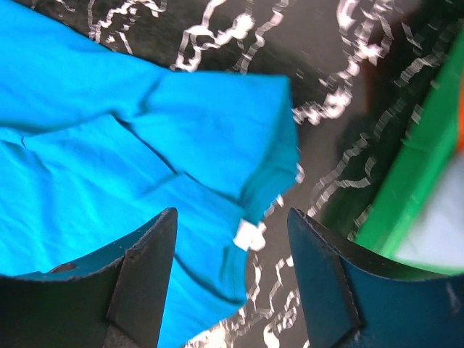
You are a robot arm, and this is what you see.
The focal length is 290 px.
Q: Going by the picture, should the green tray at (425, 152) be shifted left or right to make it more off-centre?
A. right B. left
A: A
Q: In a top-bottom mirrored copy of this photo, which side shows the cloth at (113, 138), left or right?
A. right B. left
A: B
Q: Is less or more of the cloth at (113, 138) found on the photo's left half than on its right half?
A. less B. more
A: B
